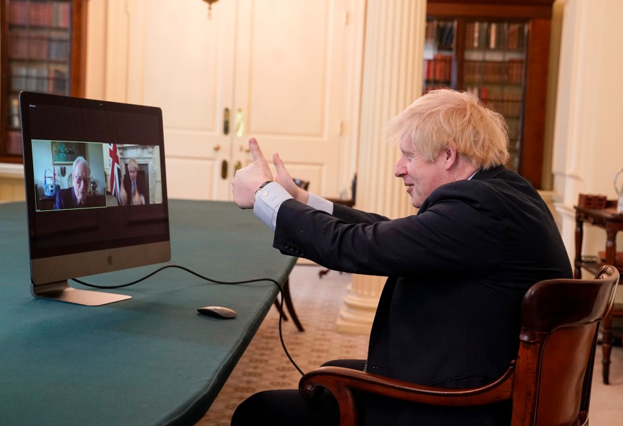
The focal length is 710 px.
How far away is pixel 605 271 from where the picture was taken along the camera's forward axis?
160cm

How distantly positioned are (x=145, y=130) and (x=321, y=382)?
2.84 ft

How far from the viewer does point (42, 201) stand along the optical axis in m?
1.59

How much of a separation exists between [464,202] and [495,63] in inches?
211

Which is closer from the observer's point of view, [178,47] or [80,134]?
[80,134]

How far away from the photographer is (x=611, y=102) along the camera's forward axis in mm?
4641

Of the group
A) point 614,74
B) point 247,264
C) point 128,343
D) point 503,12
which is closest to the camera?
point 128,343

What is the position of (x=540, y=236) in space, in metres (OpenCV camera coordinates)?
(0.47, 0.05, 1.46)

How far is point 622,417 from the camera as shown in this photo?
127 inches

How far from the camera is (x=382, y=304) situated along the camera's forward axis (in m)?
1.61

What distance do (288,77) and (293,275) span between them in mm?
1858

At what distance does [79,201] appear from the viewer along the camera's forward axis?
1680 millimetres

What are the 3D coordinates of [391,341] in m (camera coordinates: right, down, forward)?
(0.17, 0.28, 1.51)

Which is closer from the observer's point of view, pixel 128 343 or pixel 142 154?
pixel 128 343

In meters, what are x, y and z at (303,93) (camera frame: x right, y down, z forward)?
(-0.08, -1.13, 6.63)

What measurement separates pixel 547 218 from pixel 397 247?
0.37 meters

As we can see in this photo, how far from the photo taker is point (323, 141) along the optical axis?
664 centimetres

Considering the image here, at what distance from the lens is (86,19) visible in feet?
21.0

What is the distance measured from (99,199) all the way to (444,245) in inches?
33.8

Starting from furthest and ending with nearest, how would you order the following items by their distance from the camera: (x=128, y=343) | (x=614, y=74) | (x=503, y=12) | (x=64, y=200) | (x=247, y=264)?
(x=503, y=12), (x=614, y=74), (x=247, y=264), (x=64, y=200), (x=128, y=343)

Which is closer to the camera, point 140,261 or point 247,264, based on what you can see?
point 140,261

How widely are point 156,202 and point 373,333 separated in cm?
73

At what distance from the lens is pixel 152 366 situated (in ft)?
4.02
